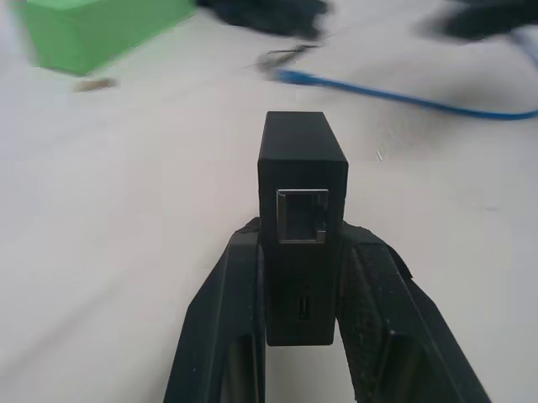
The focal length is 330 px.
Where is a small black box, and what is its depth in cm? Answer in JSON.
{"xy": [301, 163], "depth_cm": 7.3}
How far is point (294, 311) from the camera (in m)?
0.09
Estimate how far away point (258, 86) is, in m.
0.28
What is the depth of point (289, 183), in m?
0.07
